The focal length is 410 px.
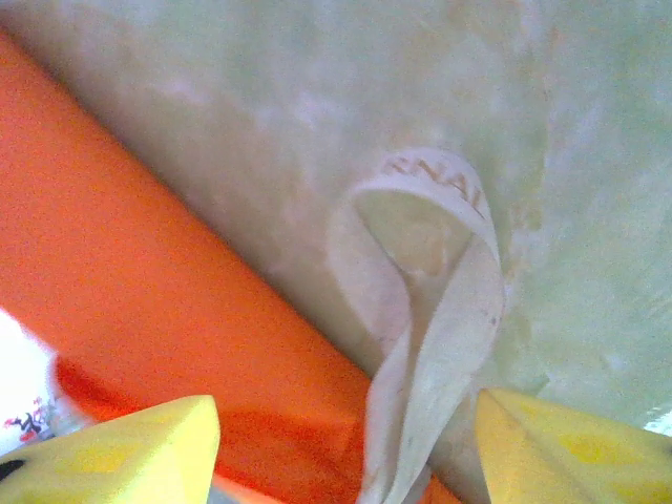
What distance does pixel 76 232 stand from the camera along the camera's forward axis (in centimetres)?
17.3

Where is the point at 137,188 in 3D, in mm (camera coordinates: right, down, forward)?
(-98, -31, 197)

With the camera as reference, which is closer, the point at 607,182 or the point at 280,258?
the point at 607,182

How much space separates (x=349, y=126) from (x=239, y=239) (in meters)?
0.09

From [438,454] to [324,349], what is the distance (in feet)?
0.23

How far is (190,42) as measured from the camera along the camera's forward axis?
18.3 cm

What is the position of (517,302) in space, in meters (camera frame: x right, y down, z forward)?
(0.062, 0.017, 0.141)

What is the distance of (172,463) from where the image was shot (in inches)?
2.83

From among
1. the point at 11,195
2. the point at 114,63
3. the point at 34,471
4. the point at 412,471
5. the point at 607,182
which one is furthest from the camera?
the point at 114,63

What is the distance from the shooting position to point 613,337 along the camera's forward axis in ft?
0.42

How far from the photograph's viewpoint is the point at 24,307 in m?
0.16

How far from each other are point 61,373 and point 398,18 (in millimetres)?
171

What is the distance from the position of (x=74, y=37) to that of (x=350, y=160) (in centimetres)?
19.4

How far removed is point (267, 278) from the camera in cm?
21.3

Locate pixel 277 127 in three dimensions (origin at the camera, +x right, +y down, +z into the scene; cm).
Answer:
(-2.6, -5.3, 17.3)

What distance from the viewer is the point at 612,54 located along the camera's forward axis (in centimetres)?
10.3

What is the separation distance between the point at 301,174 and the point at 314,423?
0.10 metres

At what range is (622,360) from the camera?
128mm

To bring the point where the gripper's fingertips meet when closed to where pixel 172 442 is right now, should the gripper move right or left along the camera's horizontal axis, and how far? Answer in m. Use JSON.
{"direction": "left", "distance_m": 0.031}

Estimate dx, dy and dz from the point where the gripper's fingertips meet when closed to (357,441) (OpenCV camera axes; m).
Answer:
(0.006, 0.046, 0.085)

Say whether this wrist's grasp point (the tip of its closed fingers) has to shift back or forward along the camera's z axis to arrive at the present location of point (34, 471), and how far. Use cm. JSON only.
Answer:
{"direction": "back", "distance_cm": 3.1}

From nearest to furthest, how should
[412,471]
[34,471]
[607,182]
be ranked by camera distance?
[34,471]
[607,182]
[412,471]

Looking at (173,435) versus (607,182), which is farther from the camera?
(607,182)

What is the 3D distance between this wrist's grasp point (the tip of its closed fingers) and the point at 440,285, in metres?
0.08

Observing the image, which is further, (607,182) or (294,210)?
(294,210)

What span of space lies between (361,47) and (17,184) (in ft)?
0.51

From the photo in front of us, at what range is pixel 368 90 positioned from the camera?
144 mm
